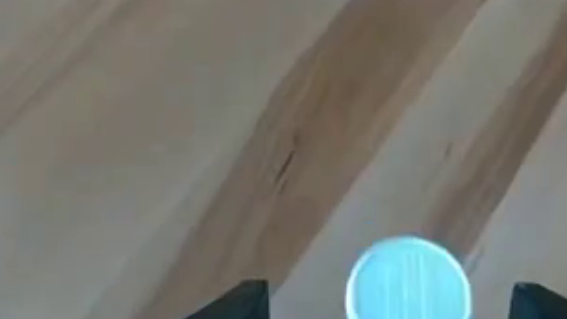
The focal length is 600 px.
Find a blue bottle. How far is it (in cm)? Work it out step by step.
Position in the image: (408, 308)
Edge pixels: (346, 308), (471, 317)
Size in the image = √((471 − 346)² + (317 − 308)²) = 125 px
Real size ≈ 2.6 cm
Distance from the camera = focal length × real size / size in the image = 600 × 2.6 / 125 = 12.5 cm
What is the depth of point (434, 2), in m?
0.24
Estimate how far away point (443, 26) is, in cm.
23.2
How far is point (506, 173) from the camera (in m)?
0.21
